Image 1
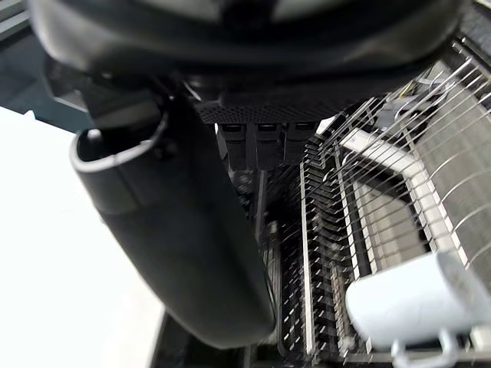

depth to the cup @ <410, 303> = 8 inches
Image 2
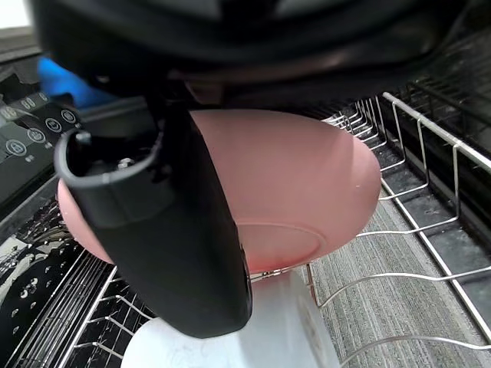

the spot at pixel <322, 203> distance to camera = 3 inches
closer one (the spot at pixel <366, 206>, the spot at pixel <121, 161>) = the spot at pixel <121, 161>
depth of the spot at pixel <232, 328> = 3 inches
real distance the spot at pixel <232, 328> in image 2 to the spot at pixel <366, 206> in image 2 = 3 inches
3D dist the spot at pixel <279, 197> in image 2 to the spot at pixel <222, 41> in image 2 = 2 inches
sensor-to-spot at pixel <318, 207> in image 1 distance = 18 inches
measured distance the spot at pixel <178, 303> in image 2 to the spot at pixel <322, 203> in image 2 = 2 inches
